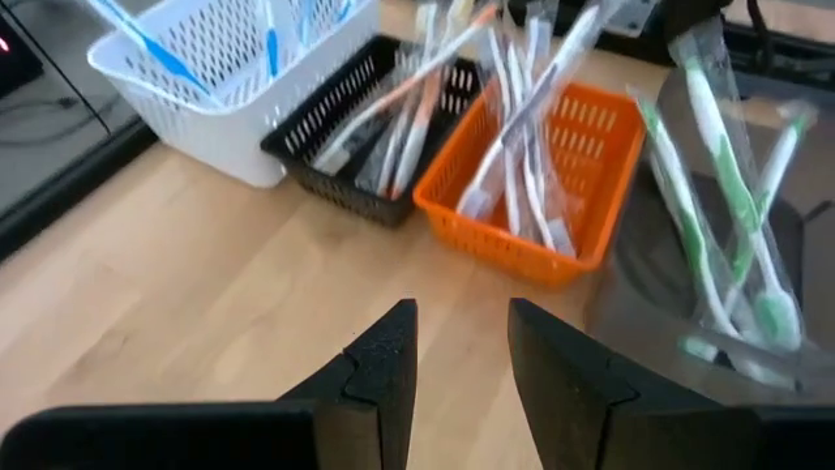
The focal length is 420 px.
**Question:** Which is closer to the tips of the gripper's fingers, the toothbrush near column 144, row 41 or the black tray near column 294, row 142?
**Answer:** black tray

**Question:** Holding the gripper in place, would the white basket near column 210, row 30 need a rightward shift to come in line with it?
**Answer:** yes

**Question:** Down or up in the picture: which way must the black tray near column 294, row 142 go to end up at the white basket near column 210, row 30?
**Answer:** up

